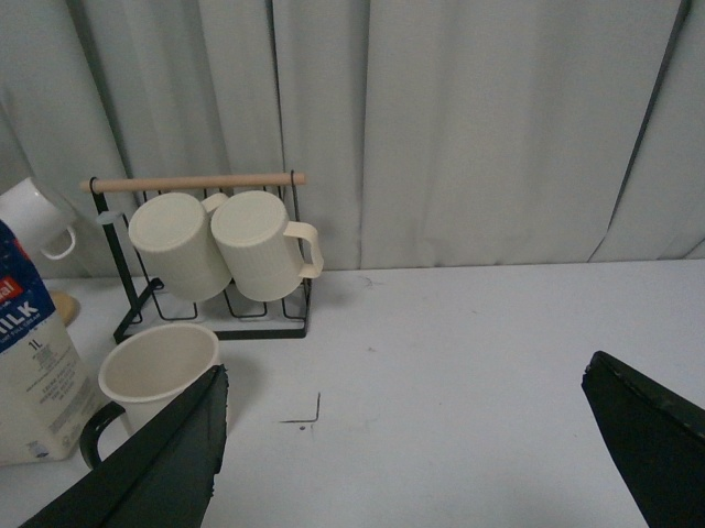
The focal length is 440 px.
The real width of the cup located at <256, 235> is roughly 8.8 cm.
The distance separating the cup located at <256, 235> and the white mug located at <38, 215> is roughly 25.6 cm.
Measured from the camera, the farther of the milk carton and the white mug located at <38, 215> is the white mug.
